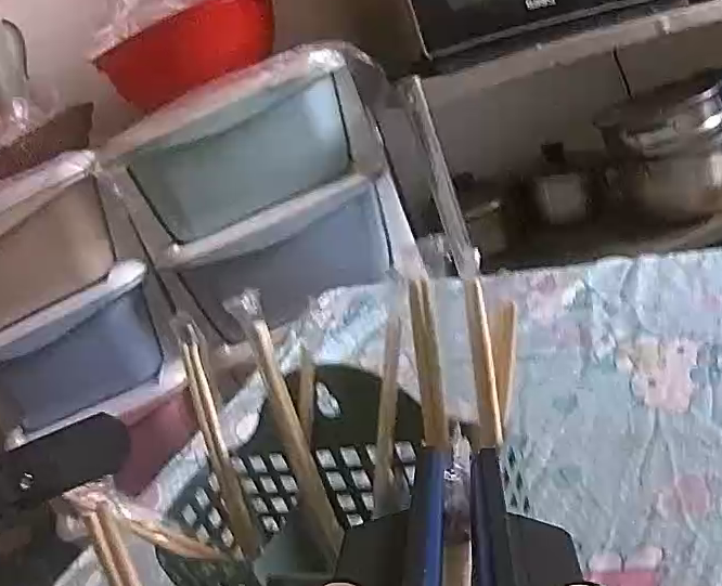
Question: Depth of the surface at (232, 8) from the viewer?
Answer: About 80.6 cm

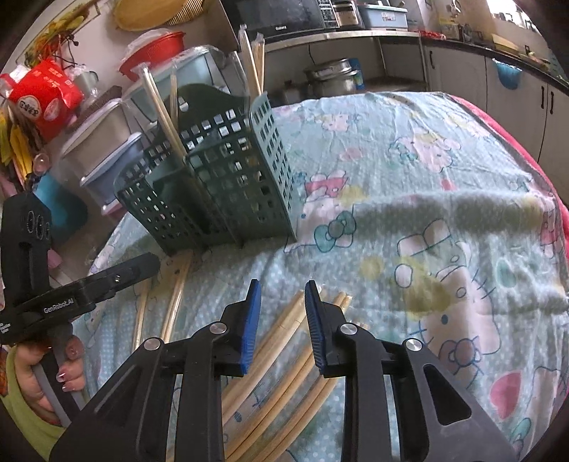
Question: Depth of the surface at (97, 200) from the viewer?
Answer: About 66.2 cm

